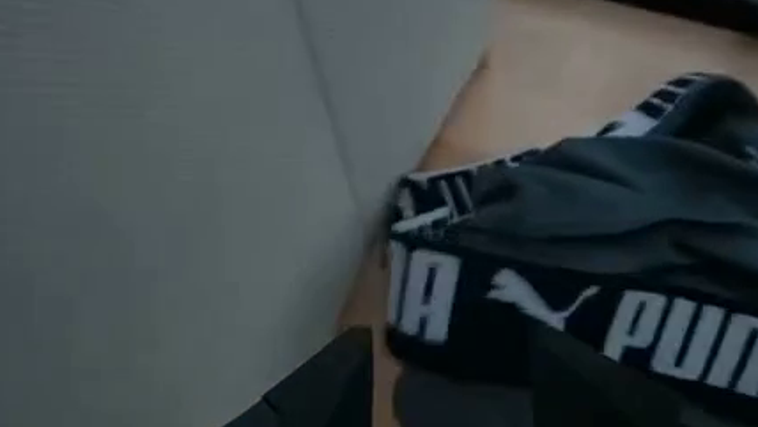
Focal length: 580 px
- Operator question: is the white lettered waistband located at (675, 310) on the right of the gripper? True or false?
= True
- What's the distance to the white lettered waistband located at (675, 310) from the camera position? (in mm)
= 170
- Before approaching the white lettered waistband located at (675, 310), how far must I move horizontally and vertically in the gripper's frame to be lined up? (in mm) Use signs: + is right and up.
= [72, -21]
